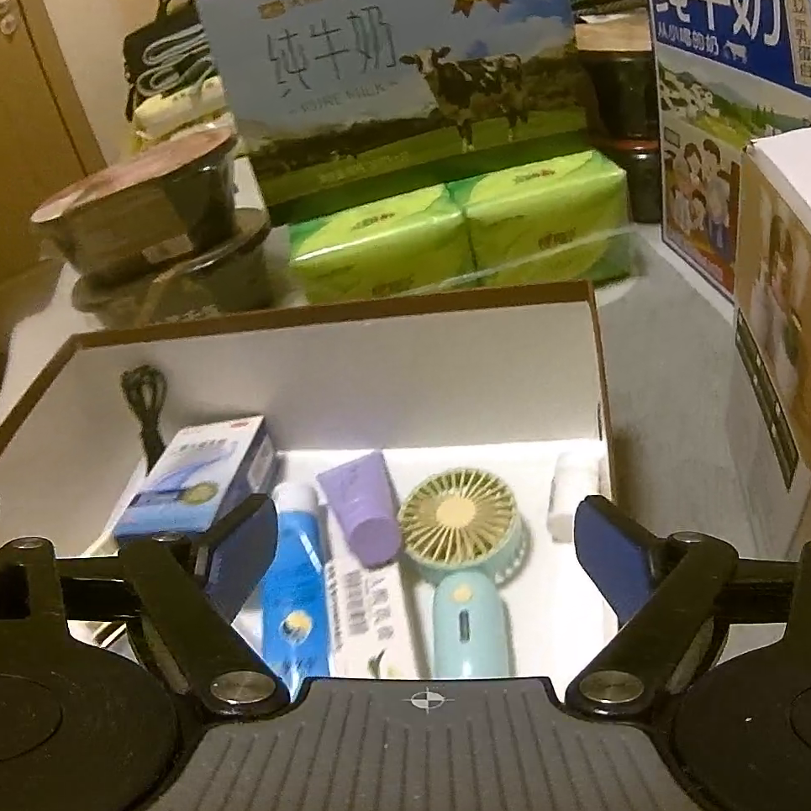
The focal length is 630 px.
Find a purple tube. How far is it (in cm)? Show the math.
Position in the image: (361, 506)
Opposite edges: (339, 525), (396, 502)
Size in the image = sqrt((396 - 339)^2 + (525 - 502)^2) = 61 px
True size ≈ 3.3 cm
Distance from the camera = focal length * true size / size in the image = 630 * 3.3 / 61 = 34.1 cm
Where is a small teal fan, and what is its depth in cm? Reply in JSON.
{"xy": [466, 523], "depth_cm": 30.9}
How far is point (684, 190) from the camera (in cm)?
46.8
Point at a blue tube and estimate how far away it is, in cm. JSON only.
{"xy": [294, 598], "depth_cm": 31.6}
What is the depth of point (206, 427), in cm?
40.2
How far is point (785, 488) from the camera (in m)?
0.246
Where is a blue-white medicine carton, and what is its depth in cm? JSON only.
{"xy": [206, 476], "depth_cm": 34.0}
